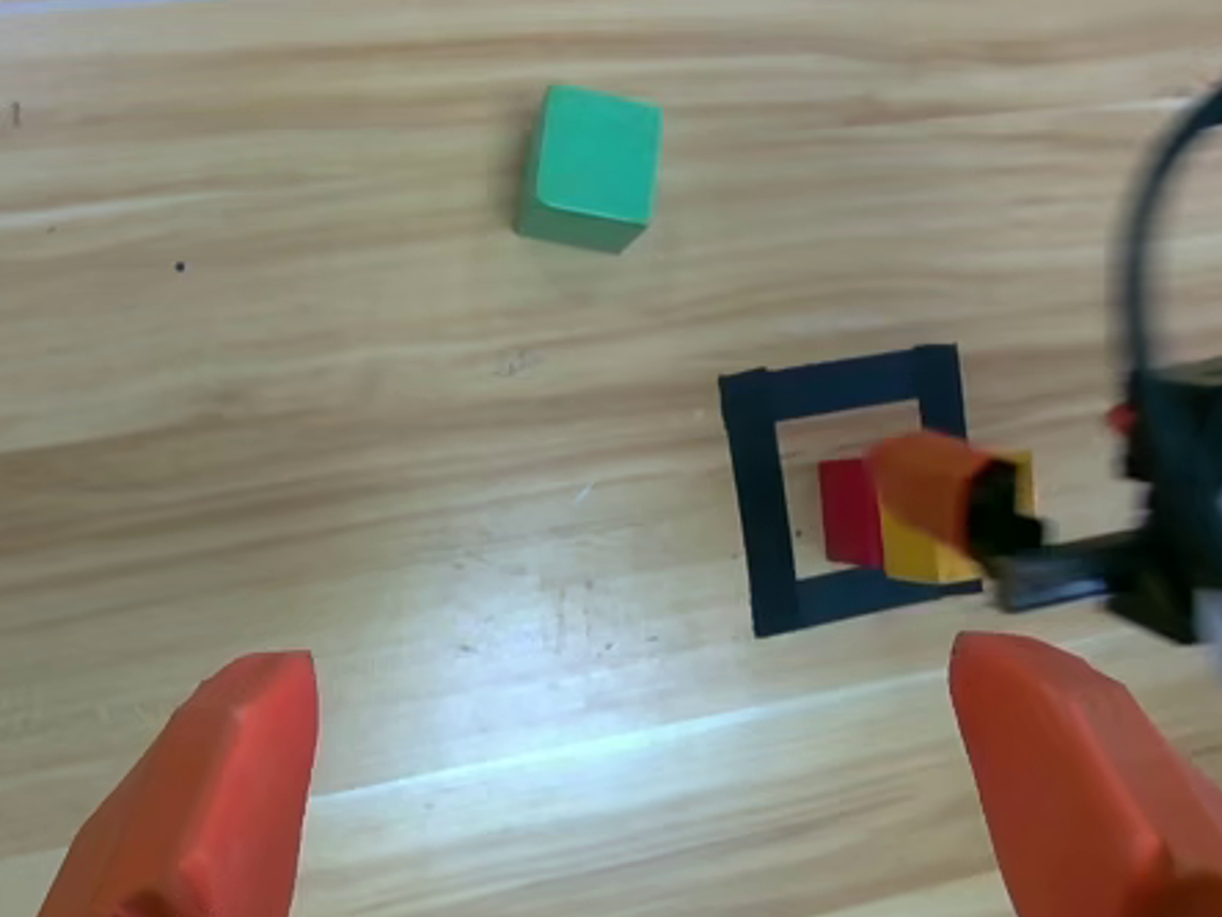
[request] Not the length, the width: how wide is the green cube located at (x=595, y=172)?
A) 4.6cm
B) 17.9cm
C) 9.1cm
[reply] A
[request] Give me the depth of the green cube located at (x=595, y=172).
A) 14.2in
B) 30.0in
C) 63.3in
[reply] A
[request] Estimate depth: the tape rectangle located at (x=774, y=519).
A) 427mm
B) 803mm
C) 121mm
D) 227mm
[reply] A
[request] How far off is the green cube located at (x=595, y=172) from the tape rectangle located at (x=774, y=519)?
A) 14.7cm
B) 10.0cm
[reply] A
